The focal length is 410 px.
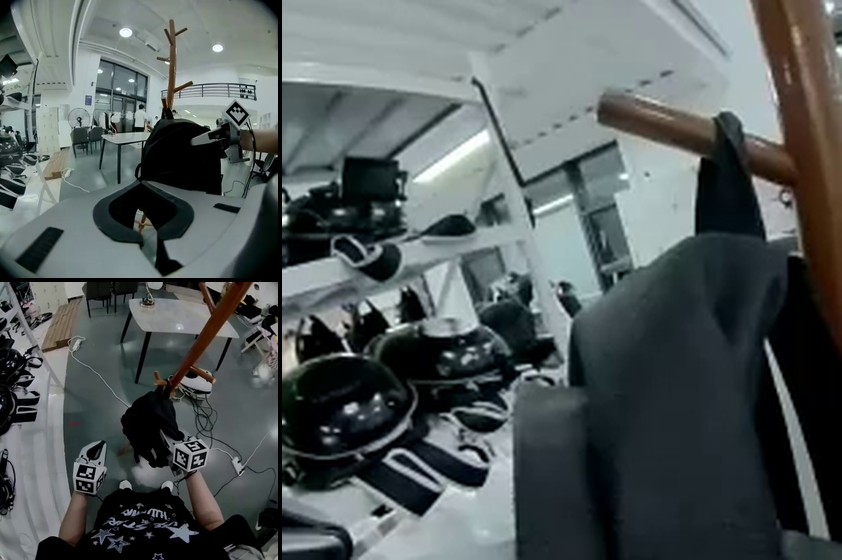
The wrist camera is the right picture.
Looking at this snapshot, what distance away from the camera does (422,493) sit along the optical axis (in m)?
0.717

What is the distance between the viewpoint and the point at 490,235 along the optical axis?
3.809ft

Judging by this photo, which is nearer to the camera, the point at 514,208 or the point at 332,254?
the point at 332,254

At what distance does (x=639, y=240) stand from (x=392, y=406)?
12.027 ft

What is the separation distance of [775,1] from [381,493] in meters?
0.883

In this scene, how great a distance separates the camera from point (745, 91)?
369.9cm

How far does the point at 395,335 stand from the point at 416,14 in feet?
6.833

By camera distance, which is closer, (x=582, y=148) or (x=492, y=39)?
(x=492, y=39)

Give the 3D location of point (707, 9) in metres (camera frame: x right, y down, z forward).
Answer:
(1.352, -2.885, 3.745)

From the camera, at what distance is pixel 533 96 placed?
12.978ft

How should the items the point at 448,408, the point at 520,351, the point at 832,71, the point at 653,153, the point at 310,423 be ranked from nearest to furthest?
the point at 832,71, the point at 310,423, the point at 448,408, the point at 520,351, the point at 653,153

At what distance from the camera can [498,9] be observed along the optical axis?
2.472 metres

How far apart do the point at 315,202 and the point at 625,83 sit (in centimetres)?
388.3

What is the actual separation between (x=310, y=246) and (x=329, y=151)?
0.571m

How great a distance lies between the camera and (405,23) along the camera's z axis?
7.706 ft

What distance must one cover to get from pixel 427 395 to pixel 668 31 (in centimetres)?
285.8

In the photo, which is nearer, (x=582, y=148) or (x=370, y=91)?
(x=370, y=91)

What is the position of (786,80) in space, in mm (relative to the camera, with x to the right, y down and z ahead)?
(92, -90, 152)

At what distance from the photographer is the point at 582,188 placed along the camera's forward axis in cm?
528.7

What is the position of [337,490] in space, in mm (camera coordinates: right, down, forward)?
(-476, 407, 770)

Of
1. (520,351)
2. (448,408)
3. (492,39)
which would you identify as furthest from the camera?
(492,39)

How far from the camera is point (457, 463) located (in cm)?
81.5

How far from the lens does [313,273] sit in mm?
800
